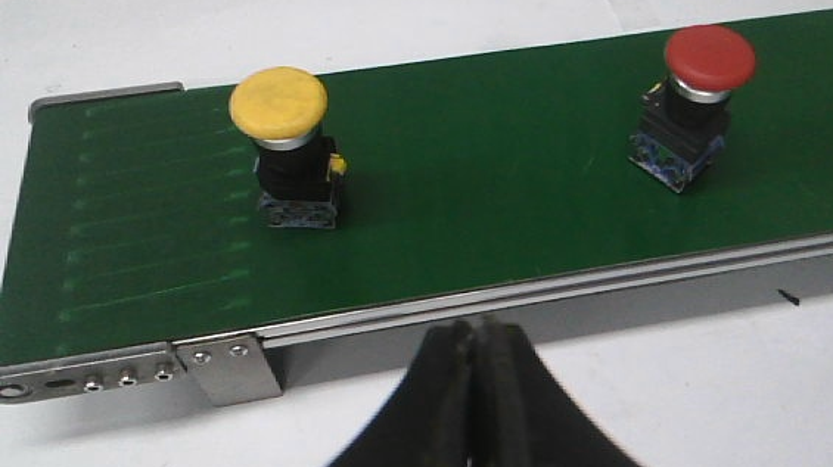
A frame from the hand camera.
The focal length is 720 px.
[request] To find the yellow button at (280,103) in the image after spotting the green conveyor belt at (493,177), should I look right or left?
[reply] Left.
[request] If something struck the yellow button at (280,103) on its left as seen in the photo, would the yellow button at (280,103) move toward the edge or the middle of the frame?
[reply] The middle.
[request] Explaining to a person looking back at the camera: is the green conveyor belt at (493,177) on their right or left relative to the red button at (712,59)?
[reply] Right.
